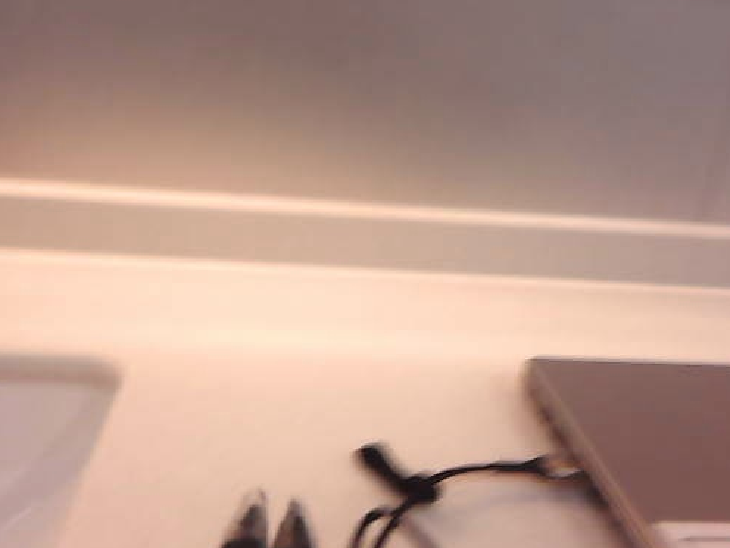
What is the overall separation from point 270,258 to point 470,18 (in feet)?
0.774

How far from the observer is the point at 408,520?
290 mm

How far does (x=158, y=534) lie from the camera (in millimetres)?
269

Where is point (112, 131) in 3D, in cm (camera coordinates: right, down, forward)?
(-18.9, -10.7, 49.4)

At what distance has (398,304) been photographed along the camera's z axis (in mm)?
495

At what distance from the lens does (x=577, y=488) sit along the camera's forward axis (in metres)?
0.322

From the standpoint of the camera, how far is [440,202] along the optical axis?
0.546 m

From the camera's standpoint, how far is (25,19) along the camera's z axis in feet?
1.492

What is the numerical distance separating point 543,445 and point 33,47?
1.394 ft

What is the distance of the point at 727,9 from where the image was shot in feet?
1.670

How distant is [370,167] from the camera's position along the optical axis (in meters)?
0.527

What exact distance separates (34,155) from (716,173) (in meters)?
0.541

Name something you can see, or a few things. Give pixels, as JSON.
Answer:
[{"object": "cable", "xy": [420, 488]}]

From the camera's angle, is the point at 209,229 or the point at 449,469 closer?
the point at 449,469

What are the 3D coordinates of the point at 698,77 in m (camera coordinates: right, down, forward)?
(0.257, -0.152, 0.528)

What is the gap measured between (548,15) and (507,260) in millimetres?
189

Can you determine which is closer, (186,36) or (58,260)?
(186,36)
